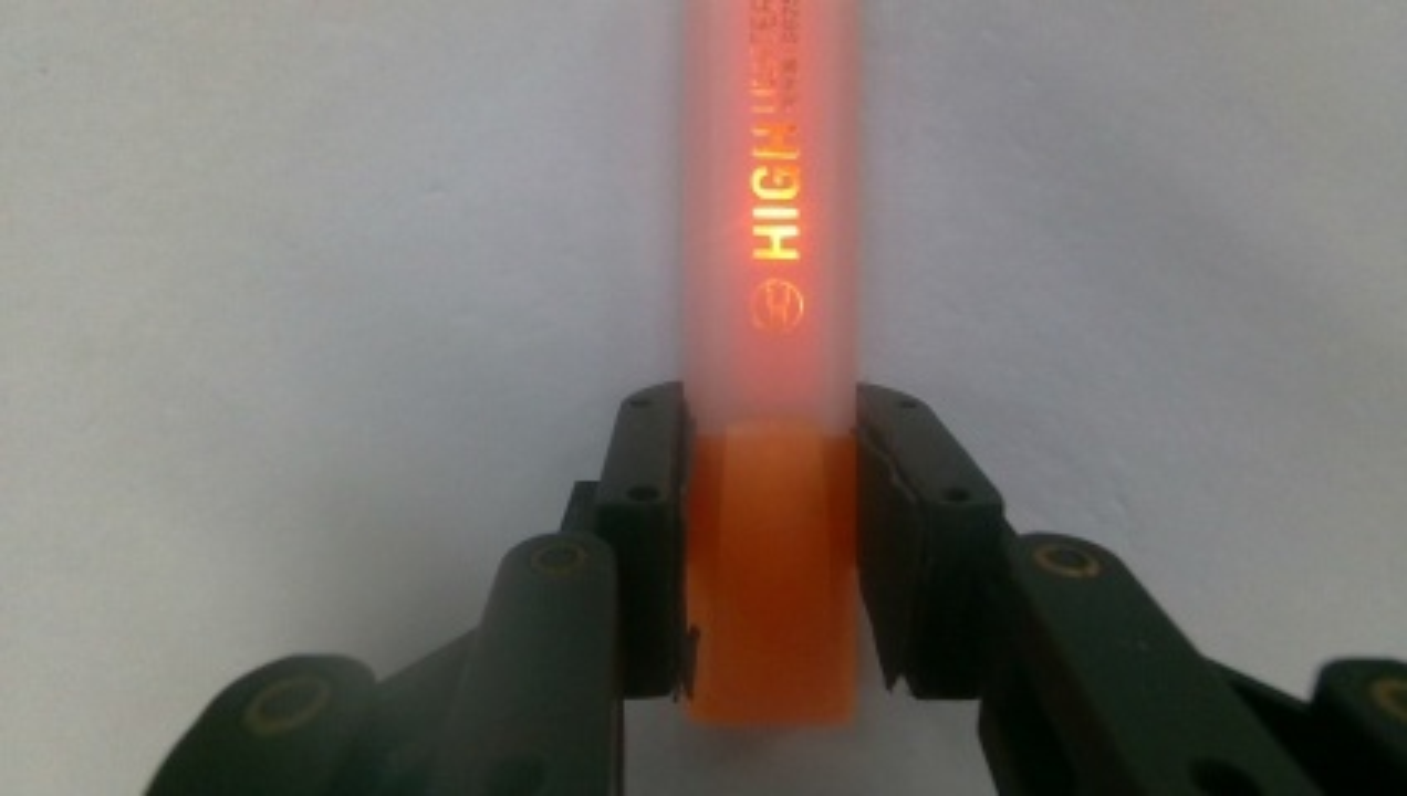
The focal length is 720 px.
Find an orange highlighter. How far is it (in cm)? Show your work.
Pixel: (768, 61)
Endpoints: (684, 362), (850, 363)
Size in pixels = √((850 - 684)² + (363 - 362)²) = 166 px
Physical size ≈ 1.9 cm
Distance = focal length × physical size / size in pixels = 720 × 1.9 / 166 = 8.2 cm
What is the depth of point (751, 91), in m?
0.081
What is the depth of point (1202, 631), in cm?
11.1
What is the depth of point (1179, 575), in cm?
11.1
